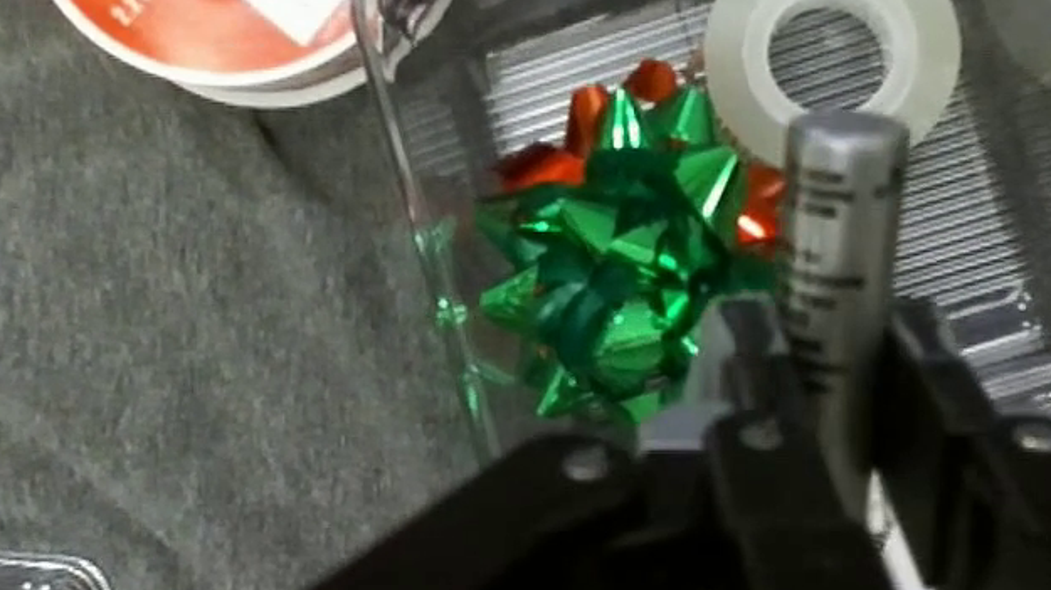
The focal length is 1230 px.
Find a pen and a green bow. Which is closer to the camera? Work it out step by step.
Pen: at (845, 207), depth ~ 14.7 cm
Green bow: at (629, 258), depth ~ 23.9 cm
Compare the depths: 14.7 < 23.9
Answer: pen
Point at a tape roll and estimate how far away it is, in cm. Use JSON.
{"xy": [934, 22], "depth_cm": 26.5}
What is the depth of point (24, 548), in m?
0.31
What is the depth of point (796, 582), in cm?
9.6
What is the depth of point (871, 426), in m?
0.16
